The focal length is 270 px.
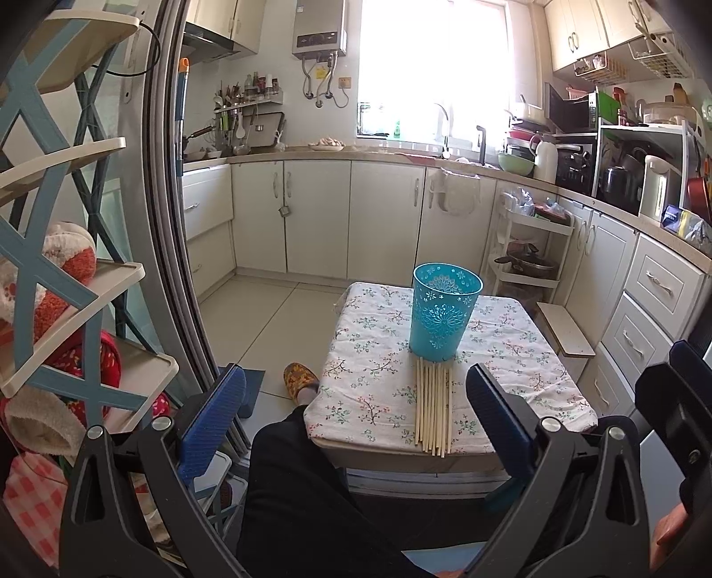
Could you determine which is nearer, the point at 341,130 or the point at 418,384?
the point at 418,384

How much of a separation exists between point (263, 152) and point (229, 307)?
41.36 inches

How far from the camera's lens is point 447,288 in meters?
0.542

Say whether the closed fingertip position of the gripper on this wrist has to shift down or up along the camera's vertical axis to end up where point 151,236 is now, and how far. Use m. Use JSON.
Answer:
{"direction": "up", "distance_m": 0.116}

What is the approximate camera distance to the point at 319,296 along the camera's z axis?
152.5 cm

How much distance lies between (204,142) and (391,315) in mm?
1937

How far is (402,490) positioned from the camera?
611mm

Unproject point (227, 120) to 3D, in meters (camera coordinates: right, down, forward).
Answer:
(-0.908, -1.210, 1.539)

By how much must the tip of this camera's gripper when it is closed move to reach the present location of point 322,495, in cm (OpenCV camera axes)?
(-4.1, 23.0, 14.7)

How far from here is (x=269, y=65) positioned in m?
1.425

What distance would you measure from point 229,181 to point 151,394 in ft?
4.540

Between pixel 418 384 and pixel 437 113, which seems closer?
pixel 418 384

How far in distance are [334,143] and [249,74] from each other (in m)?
1.014

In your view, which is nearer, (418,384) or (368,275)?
(418,384)

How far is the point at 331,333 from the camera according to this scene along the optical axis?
49.32 inches

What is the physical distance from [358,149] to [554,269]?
131.9 centimetres

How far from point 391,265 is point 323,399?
3.761ft

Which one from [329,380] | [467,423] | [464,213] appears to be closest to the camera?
[467,423]

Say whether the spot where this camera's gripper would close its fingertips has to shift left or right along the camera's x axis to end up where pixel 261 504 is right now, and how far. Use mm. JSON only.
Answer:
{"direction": "left", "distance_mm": 117}

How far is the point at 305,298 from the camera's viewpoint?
1509 mm

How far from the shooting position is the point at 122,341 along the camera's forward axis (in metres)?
0.358

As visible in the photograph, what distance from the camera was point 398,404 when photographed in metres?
0.406

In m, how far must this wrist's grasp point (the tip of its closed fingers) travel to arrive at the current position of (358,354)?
0.392

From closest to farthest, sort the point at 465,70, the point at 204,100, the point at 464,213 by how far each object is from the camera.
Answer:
the point at 464,213 < the point at 465,70 < the point at 204,100

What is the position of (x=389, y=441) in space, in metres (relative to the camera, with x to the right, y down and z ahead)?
(0.049, 0.214, 0.338)

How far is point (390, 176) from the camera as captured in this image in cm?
125.9

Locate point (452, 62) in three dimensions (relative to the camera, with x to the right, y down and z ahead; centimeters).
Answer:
(68.7, -158.3, 133.4)
